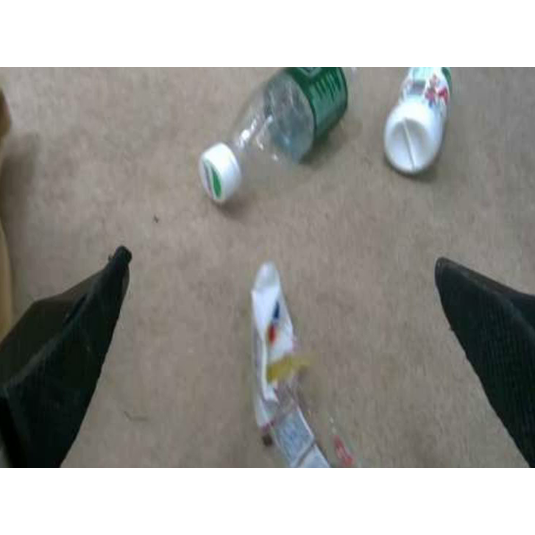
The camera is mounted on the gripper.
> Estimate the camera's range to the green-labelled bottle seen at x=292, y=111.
285 mm
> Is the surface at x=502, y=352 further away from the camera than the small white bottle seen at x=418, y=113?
no
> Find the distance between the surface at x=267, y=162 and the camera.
292 mm
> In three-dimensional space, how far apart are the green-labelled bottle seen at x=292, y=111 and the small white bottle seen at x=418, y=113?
104 mm
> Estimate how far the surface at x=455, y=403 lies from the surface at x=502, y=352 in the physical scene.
134 mm
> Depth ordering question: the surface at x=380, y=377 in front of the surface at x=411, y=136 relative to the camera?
yes
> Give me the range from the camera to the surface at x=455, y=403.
208 mm
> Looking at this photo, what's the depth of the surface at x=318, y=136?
311 mm
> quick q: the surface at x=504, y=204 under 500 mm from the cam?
yes
